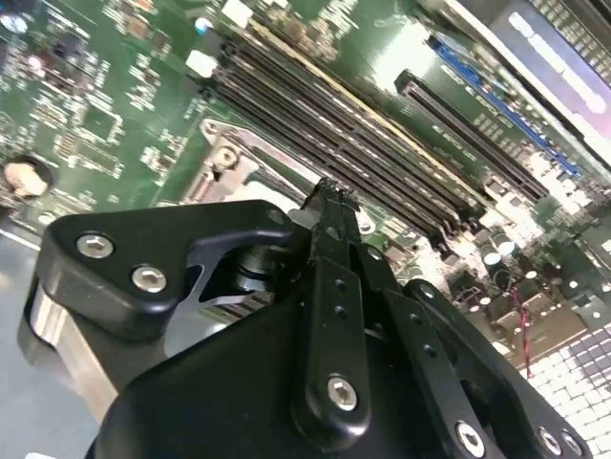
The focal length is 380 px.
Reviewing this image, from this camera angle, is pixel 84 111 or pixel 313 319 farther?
pixel 84 111

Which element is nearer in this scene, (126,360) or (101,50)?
(126,360)

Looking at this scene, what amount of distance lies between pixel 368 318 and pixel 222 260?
0.139 feet

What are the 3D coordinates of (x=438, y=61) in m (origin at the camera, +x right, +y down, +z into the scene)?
(0.056, -0.068, 0.155)

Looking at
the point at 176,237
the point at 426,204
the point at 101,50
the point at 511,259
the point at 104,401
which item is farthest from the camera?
the point at 511,259

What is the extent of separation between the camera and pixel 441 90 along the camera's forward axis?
0.532 ft

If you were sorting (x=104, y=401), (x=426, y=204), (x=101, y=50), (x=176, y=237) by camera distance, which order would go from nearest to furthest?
(x=104, y=401) → (x=176, y=237) → (x=101, y=50) → (x=426, y=204)

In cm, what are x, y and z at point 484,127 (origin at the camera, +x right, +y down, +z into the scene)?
(8.2, -4.5, 17.0)

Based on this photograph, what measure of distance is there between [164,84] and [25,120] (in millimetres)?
73

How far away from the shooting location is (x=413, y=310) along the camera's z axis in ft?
0.32

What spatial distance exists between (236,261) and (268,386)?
45 mm

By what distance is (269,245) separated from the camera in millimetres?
105

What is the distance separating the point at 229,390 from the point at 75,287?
0.03m

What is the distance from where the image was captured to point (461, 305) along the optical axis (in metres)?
0.23

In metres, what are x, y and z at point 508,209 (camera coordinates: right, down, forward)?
(0.106, -0.009, 0.195)

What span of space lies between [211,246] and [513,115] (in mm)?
146

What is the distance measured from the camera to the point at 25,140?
0.18 m

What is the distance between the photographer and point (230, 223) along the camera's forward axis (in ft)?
0.32

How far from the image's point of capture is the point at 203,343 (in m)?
0.07

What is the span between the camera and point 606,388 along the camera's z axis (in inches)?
7.35

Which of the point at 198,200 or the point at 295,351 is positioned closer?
the point at 295,351

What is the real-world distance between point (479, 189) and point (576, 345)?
3.84 inches

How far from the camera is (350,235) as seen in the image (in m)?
0.13
